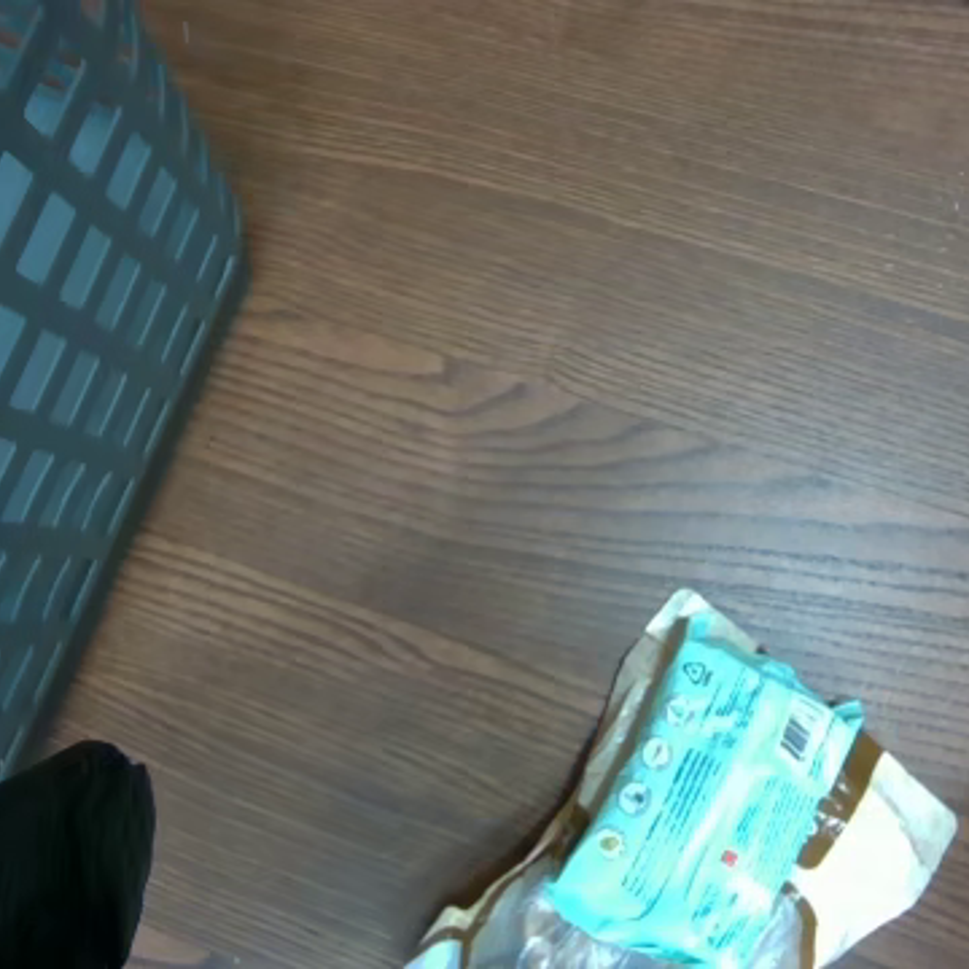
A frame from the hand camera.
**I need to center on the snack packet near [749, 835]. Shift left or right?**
right

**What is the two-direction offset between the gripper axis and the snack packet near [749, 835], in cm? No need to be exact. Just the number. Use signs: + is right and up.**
7, -19

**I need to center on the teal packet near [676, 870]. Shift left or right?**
right

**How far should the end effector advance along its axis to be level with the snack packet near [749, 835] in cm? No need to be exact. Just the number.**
17

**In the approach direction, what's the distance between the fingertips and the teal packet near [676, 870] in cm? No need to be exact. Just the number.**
16

